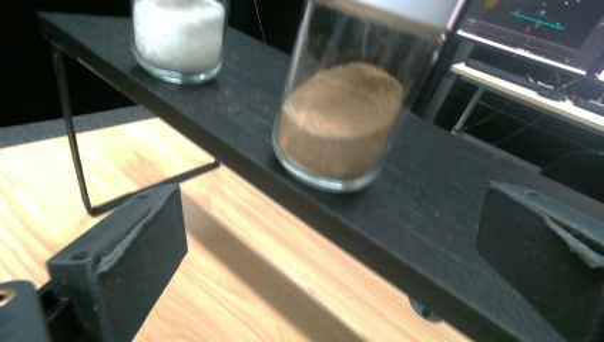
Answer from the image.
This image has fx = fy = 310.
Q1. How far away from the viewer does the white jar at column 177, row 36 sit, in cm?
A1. I'd say 18.0 centimetres.

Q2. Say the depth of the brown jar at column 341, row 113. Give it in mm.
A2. Maybe 132 millimetres.

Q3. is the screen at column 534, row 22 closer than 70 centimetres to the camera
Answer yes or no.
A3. No.

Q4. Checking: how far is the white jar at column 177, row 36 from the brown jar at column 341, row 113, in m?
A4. Best guess: 0.115 metres.

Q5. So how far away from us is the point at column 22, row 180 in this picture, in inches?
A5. 13.3 inches, roughly.

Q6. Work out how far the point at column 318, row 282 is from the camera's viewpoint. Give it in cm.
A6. Looks like 32.8 centimetres.

